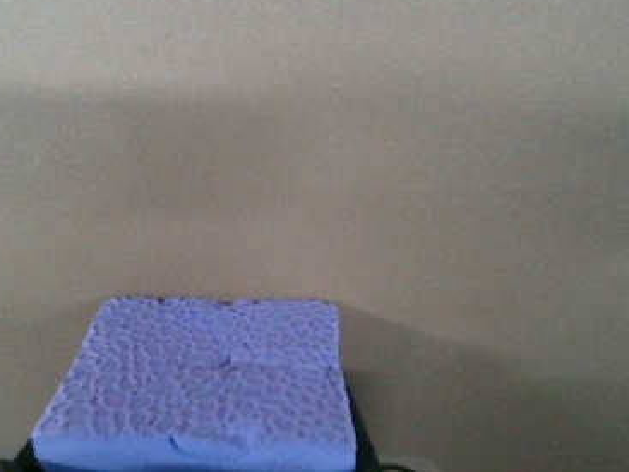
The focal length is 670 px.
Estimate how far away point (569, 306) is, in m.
0.162
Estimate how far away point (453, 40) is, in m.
0.147
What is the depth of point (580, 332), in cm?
16.3
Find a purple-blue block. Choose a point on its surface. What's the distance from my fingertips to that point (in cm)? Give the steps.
Where the fingertips would meet: pixel (210, 439), depth ≈ 16.4 cm
Purple-blue block: pixel (196, 445), depth ≈ 11.0 cm
Ahead = object depth - fingertip depth = 11.0 - 16.4 = -5.4 cm
Right of the fingertips ≈ 0.1 cm
Down from the fingertips ≈ -2.0 cm
Total distance = √(ahead² + right² + down²) = √((-5.4)² + 0.1² + (-2.0)²) = 5.8 cm
